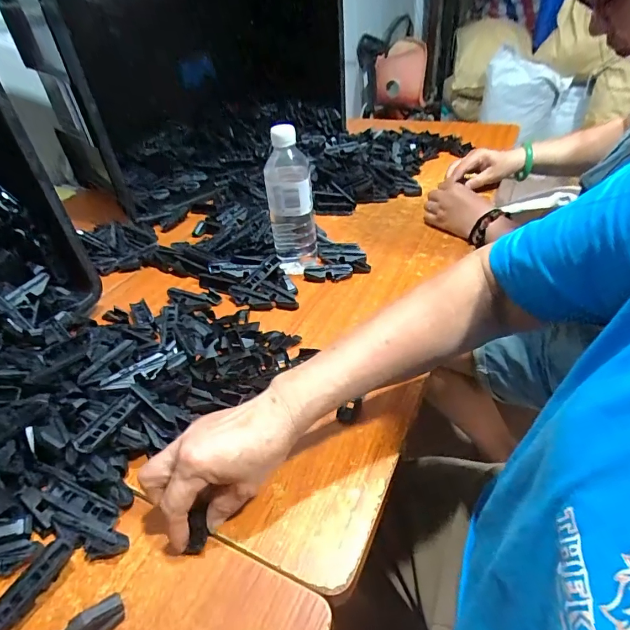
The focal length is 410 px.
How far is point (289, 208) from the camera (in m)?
0.564
